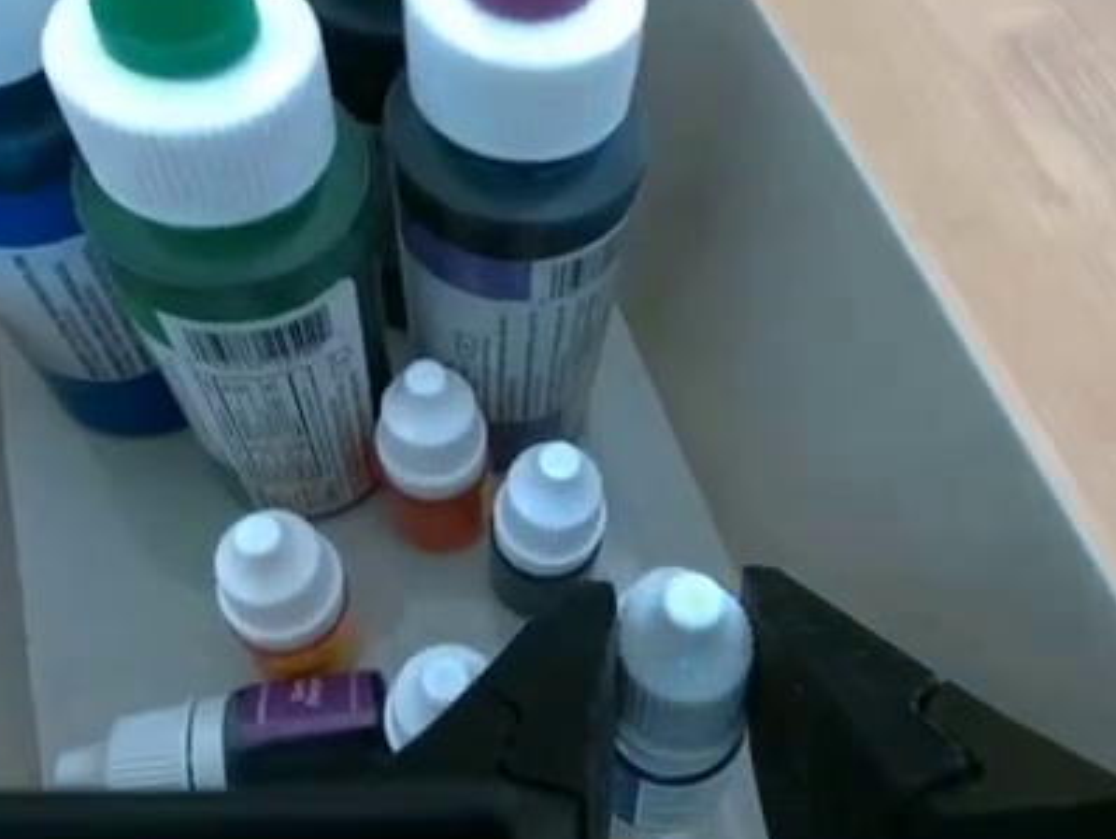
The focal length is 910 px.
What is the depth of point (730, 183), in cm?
14.3
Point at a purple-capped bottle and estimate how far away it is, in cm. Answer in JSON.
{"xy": [511, 122], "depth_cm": 10.1}
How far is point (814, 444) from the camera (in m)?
0.14
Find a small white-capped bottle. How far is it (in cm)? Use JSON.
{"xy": [685, 629], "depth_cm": 9.4}
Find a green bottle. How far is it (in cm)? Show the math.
Pixel: (225, 189)
Opposite edges: (108, 269), (368, 158)
Span in pixels = sqrt((368 - 108)^2 + (269 - 158)^2) = 283 px
Real span ≈ 3.2 cm
Distance from the camera = focal length * real span / span in pixels = 910 * 3.2 / 283 = 10.3 cm
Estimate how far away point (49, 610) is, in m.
0.16
